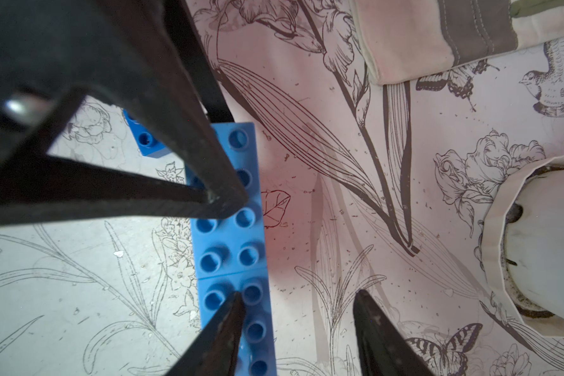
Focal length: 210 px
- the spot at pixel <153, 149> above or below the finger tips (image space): above
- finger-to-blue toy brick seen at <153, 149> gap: 131 mm
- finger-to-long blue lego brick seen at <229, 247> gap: 40 mm
